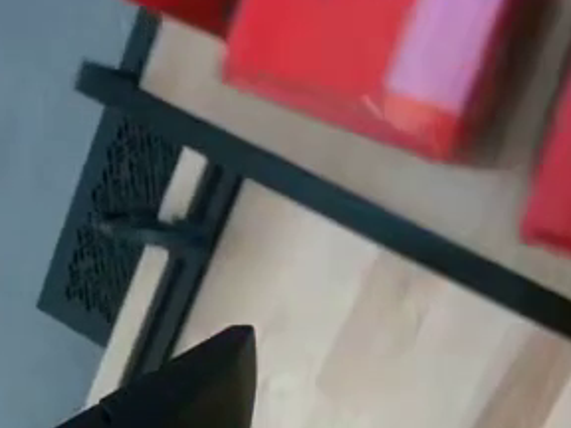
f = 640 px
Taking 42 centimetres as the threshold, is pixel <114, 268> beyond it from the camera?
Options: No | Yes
Yes
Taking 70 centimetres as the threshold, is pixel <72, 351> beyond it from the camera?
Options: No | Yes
Yes
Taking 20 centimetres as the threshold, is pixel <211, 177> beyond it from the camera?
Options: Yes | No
Yes
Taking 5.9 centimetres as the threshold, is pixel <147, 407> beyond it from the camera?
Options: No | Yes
Yes
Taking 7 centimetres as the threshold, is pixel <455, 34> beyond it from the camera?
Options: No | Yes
Yes
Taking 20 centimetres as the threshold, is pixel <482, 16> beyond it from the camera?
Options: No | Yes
No
